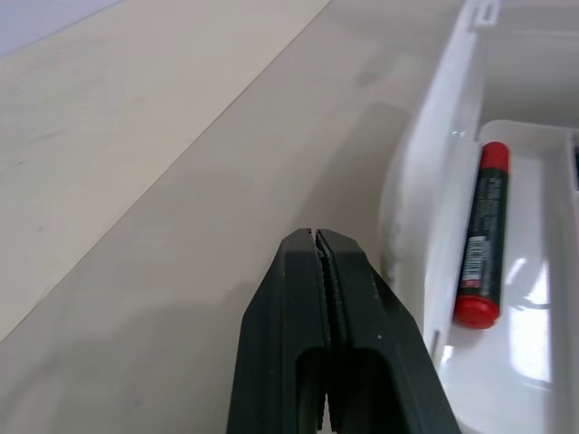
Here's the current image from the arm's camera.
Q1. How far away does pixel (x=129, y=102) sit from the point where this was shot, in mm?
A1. Around 278 millimeters.

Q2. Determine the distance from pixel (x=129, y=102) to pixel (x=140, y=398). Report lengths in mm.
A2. roughly 230 millimeters

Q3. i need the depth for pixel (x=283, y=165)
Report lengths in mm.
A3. It's about 214 millimeters away.

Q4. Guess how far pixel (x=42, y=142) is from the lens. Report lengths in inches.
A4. 9.8 inches, roughly.

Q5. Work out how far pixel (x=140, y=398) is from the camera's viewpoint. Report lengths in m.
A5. Approximately 0.124 meters.

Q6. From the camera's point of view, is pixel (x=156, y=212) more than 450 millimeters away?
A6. No.

